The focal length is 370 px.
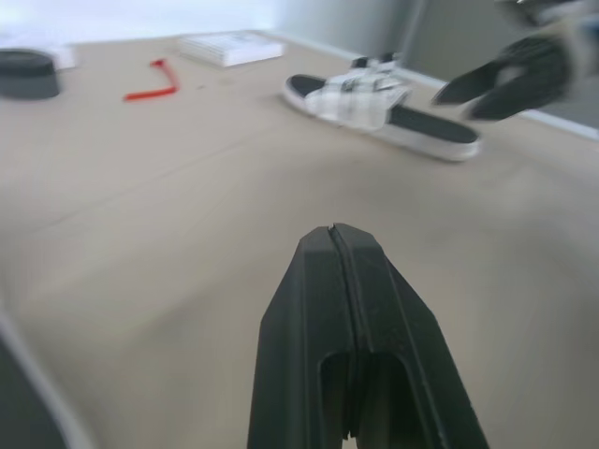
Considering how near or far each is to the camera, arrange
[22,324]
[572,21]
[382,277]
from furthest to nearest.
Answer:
[572,21], [22,324], [382,277]

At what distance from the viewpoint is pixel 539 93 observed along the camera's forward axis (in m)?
0.31

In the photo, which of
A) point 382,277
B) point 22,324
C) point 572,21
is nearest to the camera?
point 382,277

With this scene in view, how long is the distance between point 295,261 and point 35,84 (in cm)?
45.5

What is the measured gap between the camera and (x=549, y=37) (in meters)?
0.31

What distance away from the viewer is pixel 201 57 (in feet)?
2.04

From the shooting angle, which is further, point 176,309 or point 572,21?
point 572,21

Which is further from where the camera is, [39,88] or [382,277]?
[39,88]

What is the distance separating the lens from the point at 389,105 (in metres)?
0.44

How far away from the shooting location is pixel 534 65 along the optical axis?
315 millimetres

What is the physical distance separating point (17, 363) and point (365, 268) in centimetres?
17.1

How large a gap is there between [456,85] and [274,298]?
0.39m

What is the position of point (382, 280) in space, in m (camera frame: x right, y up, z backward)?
(0.015, -0.010, -0.067)

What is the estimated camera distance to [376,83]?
0.43m

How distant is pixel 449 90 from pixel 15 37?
0.56 meters

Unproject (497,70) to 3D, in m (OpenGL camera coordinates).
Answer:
(0.192, 0.153, -0.361)

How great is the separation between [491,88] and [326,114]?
6.99 inches

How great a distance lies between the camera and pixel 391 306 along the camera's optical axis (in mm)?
63

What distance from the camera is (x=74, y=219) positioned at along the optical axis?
0.25m

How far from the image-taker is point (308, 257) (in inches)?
2.85

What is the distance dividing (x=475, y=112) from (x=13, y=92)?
1.537 ft

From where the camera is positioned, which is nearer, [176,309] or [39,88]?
[176,309]

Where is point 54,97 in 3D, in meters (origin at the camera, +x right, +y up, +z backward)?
(-0.284, 0.147, -0.420)
